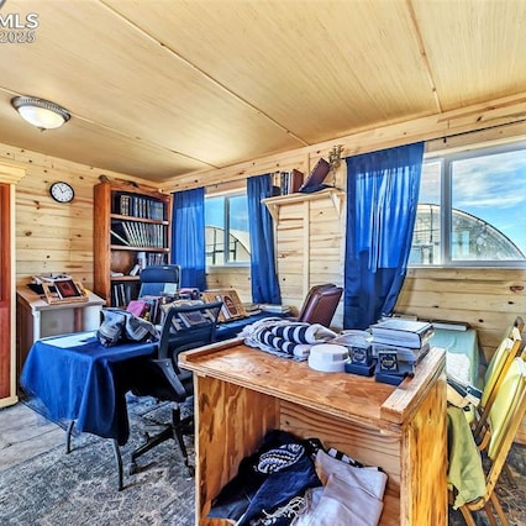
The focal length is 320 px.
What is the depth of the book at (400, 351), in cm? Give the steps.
Edges: (372, 352), (428, 351)
Actual span ≈ 16.4 cm
Span in pixels = √((428 - 372)² + (352 - 351)²) = 56 px
Distance from the camera = focal length × actual span / span in pixels = 320 × 16.4 / 56 = 93.7 cm
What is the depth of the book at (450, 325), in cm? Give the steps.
Edges: (431, 324), (469, 327)
Actual span ≈ 28.2 cm
Span in pixels = √((469 - 431)² + (327 - 324)²) = 38 px
Distance from the camera = focal length × actual span / span in pixels = 320 × 28.2 / 38 = 237.5 cm
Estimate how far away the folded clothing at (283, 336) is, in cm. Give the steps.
Edges: (244, 327), (334, 340)
Actual span ≈ 32.7 cm
Span in pixels = √((334 - 244)² + (340 - 327)²) = 91 px
Distance from the camera = focal length × actual span / span in pixels = 320 × 32.7 / 91 = 115.0 cm
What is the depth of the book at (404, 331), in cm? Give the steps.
Edges: (369, 328), (430, 337)
Actual span ≈ 19.1 cm
Span in pixels = √((430 - 369)² + (337 - 328)²) = 62 px
Distance from the camera = focal length × actual span / span in pixels = 320 × 19.1 / 62 = 98.6 cm
